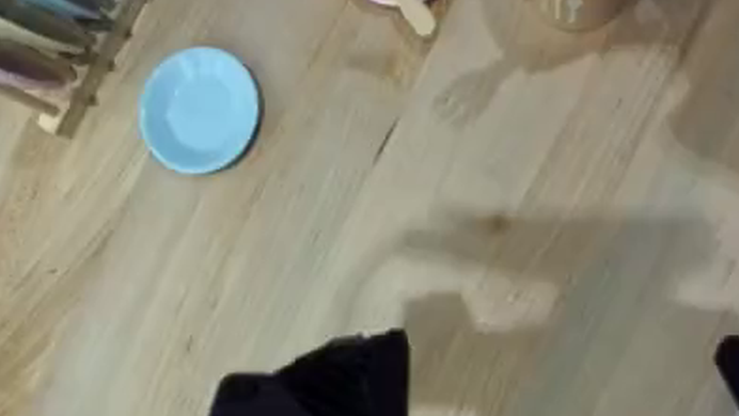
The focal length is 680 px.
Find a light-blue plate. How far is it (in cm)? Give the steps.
Pixel: (200, 100)
Opposite edges: (200, 48), (200, 172)
Apparent size = 172 - 48 = 124 px
Physical size ≈ 7.7 cm
Distance from the camera = focal length · physical size / apparent size = 680 · 7.7 / 124 = 42.2 cm
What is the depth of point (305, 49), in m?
0.426
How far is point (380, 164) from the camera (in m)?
0.416
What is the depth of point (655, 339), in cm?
38.7
